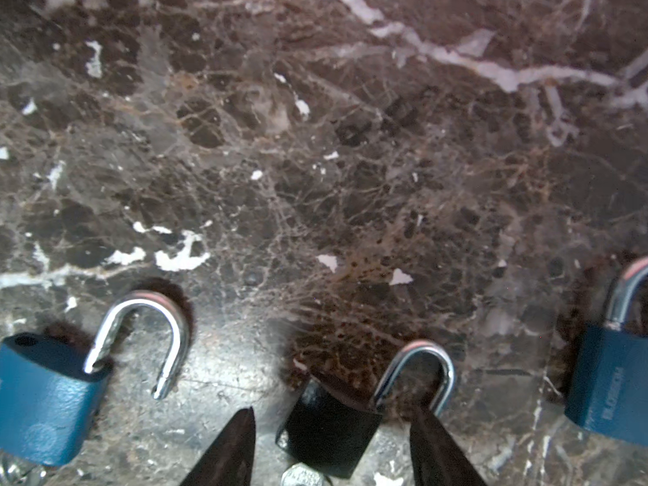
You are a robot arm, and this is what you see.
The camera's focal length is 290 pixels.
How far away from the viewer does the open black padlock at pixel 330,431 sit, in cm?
10.0 cm
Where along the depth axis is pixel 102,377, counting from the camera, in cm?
11.0 cm
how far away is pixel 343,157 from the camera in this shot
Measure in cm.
11.1 cm
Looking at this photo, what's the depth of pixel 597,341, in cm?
9.9 cm
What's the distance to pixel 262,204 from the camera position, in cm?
11.3 cm
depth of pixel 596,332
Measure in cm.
10.0 cm
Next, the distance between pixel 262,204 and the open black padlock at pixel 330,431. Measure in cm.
8.1 cm
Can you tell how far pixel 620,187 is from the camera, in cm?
10.6 cm
